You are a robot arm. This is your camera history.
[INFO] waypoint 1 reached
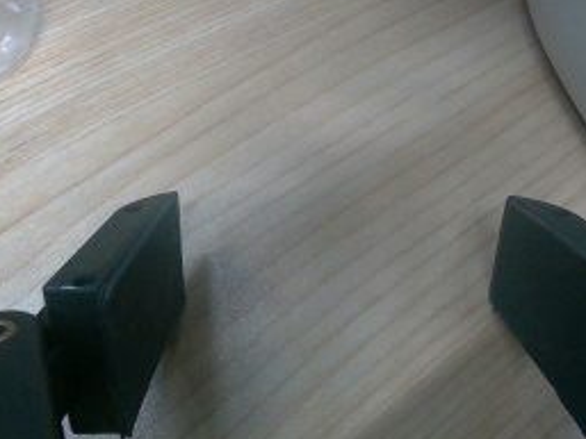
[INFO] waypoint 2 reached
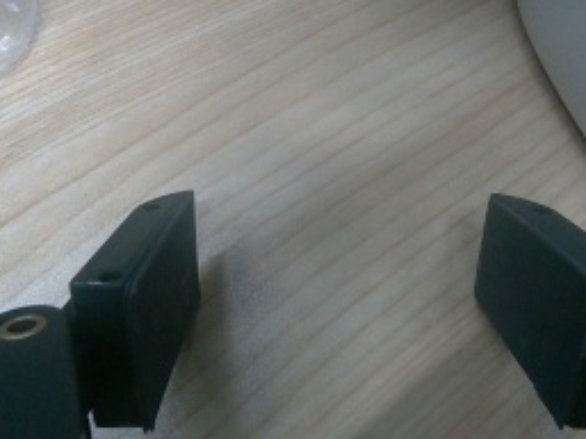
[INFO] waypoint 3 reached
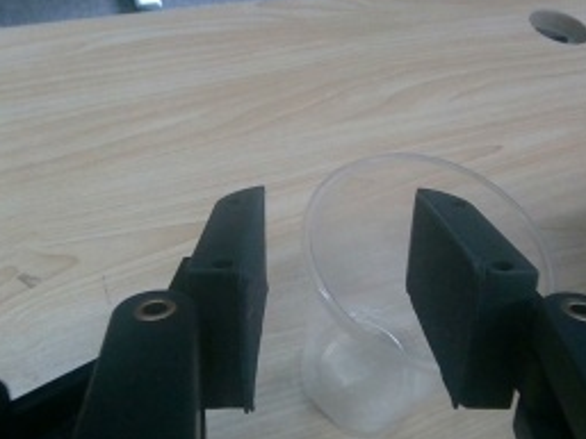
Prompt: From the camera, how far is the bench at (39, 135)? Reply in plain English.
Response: 27.2 cm from the camera.

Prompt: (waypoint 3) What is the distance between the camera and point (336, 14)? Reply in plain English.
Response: Roughly 37.7 cm from the viewpoint.

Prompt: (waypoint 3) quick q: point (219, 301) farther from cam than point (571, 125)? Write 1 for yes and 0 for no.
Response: 0

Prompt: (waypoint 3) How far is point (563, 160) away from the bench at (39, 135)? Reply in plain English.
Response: ~30.8 cm

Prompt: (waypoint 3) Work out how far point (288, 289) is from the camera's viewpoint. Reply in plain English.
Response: Maybe 23.0 cm.

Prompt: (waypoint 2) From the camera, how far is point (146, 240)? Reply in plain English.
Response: Somewhere near 7.6 cm.

